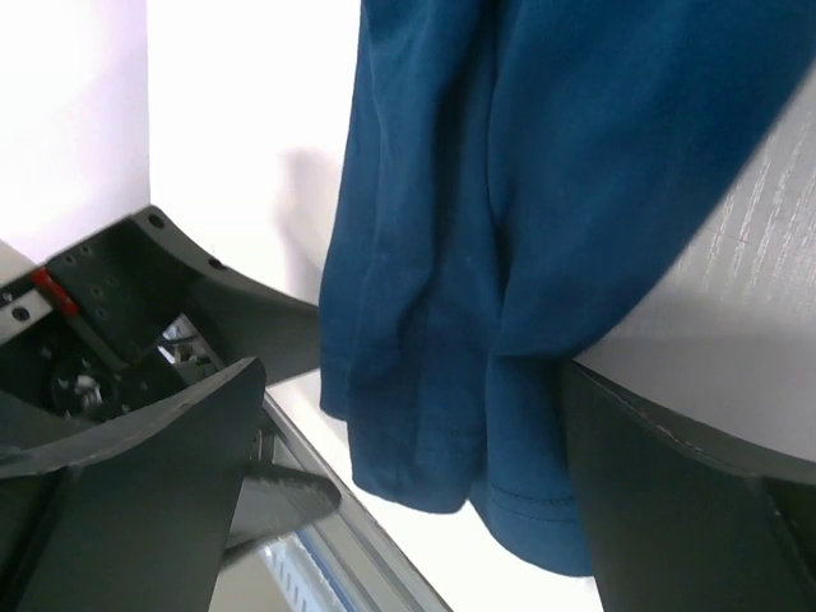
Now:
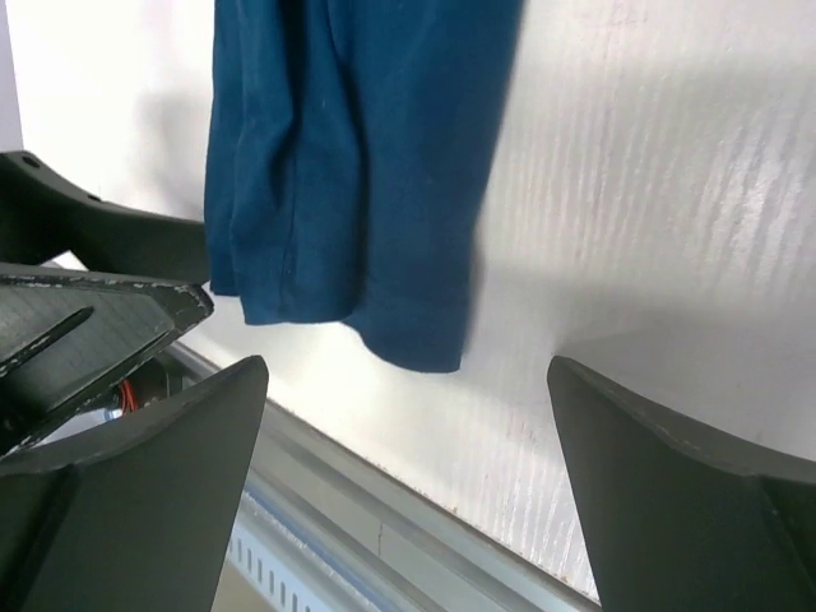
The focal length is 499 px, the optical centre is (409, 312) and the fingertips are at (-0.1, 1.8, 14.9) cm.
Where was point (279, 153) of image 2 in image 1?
[411, 307]
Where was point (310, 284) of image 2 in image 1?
[432, 472]
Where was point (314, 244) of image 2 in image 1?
[440, 423]
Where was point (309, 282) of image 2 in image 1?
[431, 469]
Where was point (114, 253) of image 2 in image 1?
[229, 332]
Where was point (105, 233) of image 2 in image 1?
[221, 310]
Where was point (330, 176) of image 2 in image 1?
[465, 342]
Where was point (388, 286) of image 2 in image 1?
[509, 492]
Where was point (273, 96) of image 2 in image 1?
[412, 243]
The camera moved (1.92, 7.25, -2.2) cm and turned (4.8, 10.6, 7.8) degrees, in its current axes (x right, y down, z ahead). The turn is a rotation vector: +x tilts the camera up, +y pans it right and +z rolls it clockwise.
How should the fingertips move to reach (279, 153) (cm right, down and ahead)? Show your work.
Match in image 1: (411, 307)
Lens distortion: small
Without the rotation = (411, 307) rotated by (-4.8, -10.6, -7.8) degrees = (320, 355)
Parallax in y = 355 - 153 = 202 px
Pixels from centre = 355 - 312 = 43 px
Depth = (focal length × move down - pixels from centre × move ahead) / parallax = (499 × 7.25 - 43 × (-2.2)) / 202 = (3617.75 - (-94.6)) / 202 = 3712.35 / 202 = 18.4 cm
Right of the camera = (x - centre x) × depth / focal length = (279 - 409) × 18.4 / 499 = -4.8 cm
Down from the camera = (y - centre y) × depth / focal length = (153 - 312) × 18.4 / 499 = -5.9 cm
Offset = (right, down, depth) - fingertips = (-4.8, -5.9, 18.4) - (-0.1, 1.8, 14.9) = (-4.7, -7.7, 3.5) cm
Would closing now pinch that exact spot? no
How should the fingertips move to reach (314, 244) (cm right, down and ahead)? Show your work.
Match in image 1: (440, 423)
Lens distortion: small
Without the rotation = (440, 423) rotated by (-4.8, -10.6, -7.8) degrees = (365, 469)
Parallax in y = 469 - 244 = 225 px
Pixels from centre = 469 - 312 = 157 px
Depth = (focal length × move down - pixels from centre × move ahead) / parallax = (499 × 7.25 - 157 × (-2.2)) / 225 = (3617.75 - (-345.4)) / 225 = 3963.15 / 225 = 17.6 cm
Right of the camera = (x - centre x) × depth / focal length = (314 - 409) × 17.6 / 499 = -3.4 cm
Down from the camera = (y - centre y) × depth / focal length = (244 - 312) × 17.6 / 499 = -2.4 cm
Offset = (right, down, depth) - fingertips = (-3.4, -2.4, 17.6) - (-0.1, 1.8, 14.9) = (-3.3, -4.2, 2.7) cm
Would closing now pinch that exact spot? no
